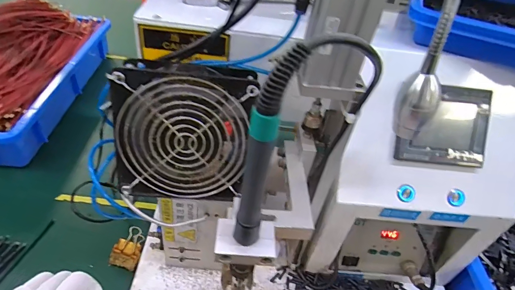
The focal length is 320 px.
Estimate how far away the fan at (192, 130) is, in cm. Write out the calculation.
Edges: (109, 90), (259, 90)
Actual size ≈ 13.6 cm
Size in the image = 259 - 109 = 150 px
Depth = focal length * actual size / size in the image = 320 * 13.6 / 150 = 29.0 cm
